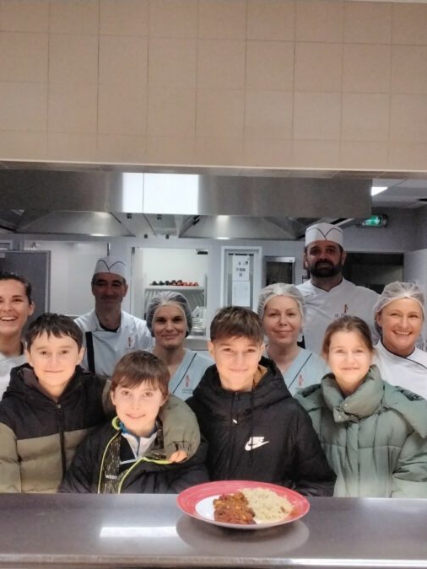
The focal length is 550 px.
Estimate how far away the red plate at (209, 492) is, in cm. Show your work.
Opposite edges: (177, 504), (309, 504)
Real span ≈ 28.3 cm
Span in pixels = 309 - 177 = 132 px
Depth = focal length * real span / span in pixels = 550 * 28.3 / 132 = 117.9 cm
